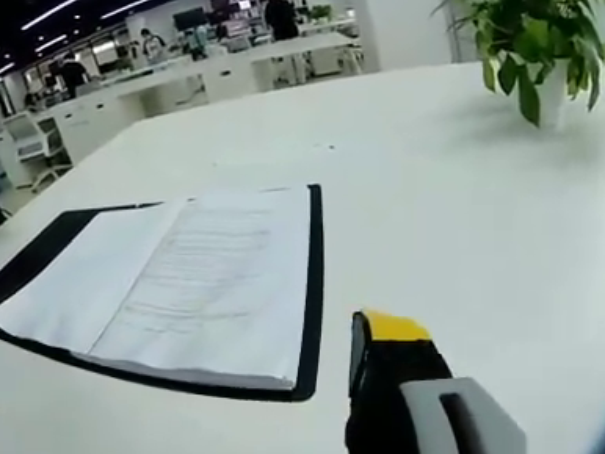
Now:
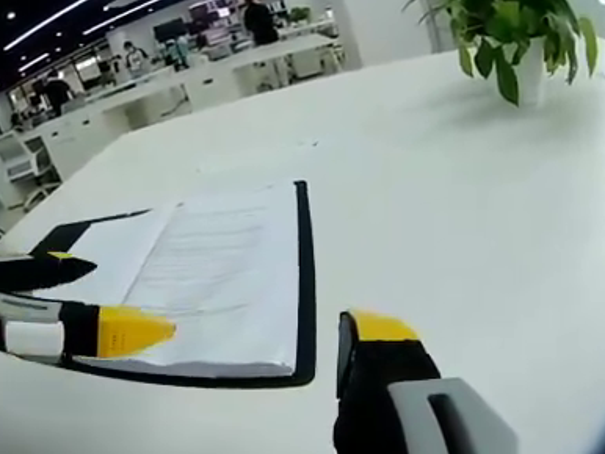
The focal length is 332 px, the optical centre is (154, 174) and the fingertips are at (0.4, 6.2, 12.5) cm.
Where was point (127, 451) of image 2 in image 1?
out of view
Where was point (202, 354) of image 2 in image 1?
[204, 361]
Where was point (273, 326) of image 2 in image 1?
[276, 337]
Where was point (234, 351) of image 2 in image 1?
[236, 361]
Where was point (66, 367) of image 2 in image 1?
[66, 362]
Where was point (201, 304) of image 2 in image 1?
[205, 307]
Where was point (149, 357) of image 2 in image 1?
[151, 360]
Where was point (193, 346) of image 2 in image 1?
[195, 352]
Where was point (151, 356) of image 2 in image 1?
[152, 358]
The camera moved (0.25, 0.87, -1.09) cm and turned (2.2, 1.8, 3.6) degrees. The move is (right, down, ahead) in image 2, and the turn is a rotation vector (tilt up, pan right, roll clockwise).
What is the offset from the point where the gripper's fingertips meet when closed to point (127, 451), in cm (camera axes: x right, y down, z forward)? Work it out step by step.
Match in image 1: out of view, so can't triangulate
Estimated depth ≈ 18.1 cm
Right of the camera ≈ -2.0 cm
Down from the camera ≈ 20.5 cm
Offset = (right, down, depth) − fingertips = (-2.0, 20.5, 18.1) − (0.4, 6.2, 12.5) = (-2.4, 14.3, 5.6) cm
Would the fingertips close on that exact spot? no
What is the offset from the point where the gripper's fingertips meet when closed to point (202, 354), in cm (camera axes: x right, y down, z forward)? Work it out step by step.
Match in image 1: (204, 361)
Lens distortion: too large to triangulate
Estimated depth ≈ 23.5 cm
Right of the camera ≈ 3.9 cm
Down from the camera ≈ 14.4 cm
Offset = (right, down, depth) − fingertips = (3.9, 14.4, 23.5) − (0.4, 6.2, 12.5) = (3.5, 8.2, 11.0) cm
Would the fingertips close on that exact spot? no
